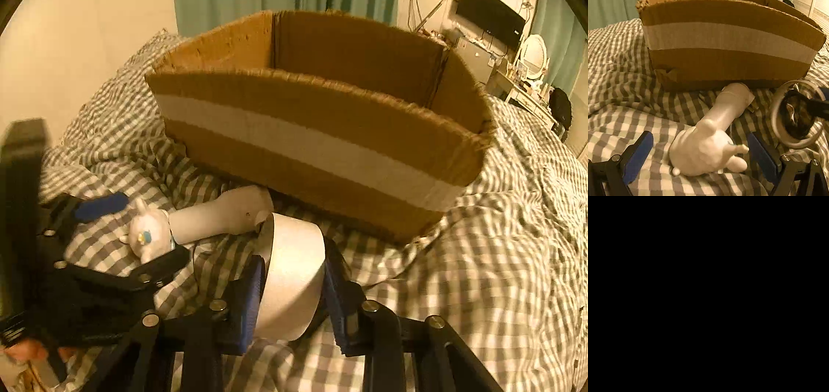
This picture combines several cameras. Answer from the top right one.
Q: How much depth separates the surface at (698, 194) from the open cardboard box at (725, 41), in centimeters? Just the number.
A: 3.5
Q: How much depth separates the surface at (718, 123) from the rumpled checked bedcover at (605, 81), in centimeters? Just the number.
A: 2.7
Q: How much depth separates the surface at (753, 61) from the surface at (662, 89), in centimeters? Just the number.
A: 4.9
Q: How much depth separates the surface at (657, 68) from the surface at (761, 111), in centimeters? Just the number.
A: 4.8
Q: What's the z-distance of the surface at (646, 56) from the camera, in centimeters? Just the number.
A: 22.5
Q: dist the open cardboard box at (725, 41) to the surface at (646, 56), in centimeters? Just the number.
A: 18.6
